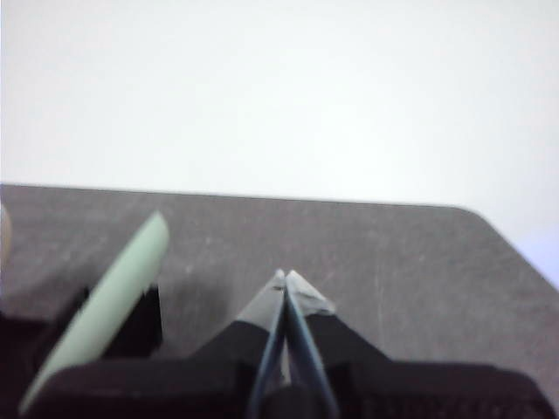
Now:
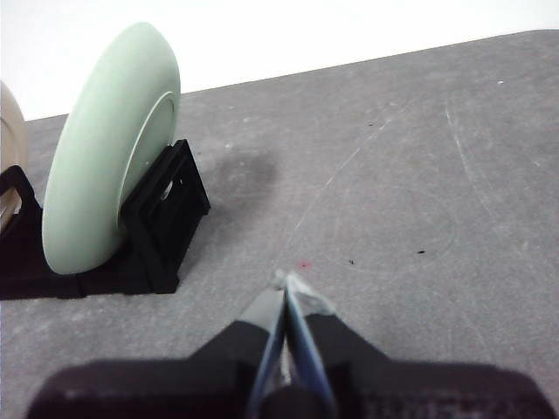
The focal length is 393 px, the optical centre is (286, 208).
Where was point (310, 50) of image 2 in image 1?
[276, 182]
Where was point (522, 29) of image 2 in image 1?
[447, 204]
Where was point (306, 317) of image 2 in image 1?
on the gripper
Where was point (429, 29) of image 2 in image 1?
[375, 189]
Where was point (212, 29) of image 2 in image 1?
[195, 147]
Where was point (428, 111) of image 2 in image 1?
[362, 275]
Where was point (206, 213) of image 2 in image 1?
[159, 346]
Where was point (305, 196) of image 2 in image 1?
hidden
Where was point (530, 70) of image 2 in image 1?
[445, 251]
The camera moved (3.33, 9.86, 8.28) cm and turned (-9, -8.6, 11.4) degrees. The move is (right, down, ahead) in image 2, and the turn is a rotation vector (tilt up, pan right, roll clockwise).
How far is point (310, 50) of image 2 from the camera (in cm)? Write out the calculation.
Match in image 1: (276, 182)
Lens distortion: small
With the camera's turn undone = (276, 182) rotated by (9, 8.6, -11.4) degrees = (324, 115)
Disparity in y = 115 - 50 = 65 px
Pixels from centre = 115 - 208 = -93 px
Depth = (focal length · move down - pixels from centre · move ahead) / disparity = (393 · 9.86 - (-93) · 8.28) / 65 = (3874.98 - (-770.04)) / 65 = 4645.02 / 65 = 71.5 cm
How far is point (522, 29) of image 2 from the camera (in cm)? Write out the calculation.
Match in image 1: (447, 204)
Lens distortion: small
With the camera's turn undone = (447, 204) rotated by (9, 8.6, -11.4) degrees = (514, 98)
Disparity in y = 98 - 29 = 69 px
Pixels from centre = 98 - 208 = -110 px
Depth = (focal length · move down - pixels from centre · move ahead) / disparity = (393 · 9.86 - (-110) · 8.28) / 69 = (3874.98 - (-910.8)) / 69 = 4785.78 / 69 = 69.4 cm
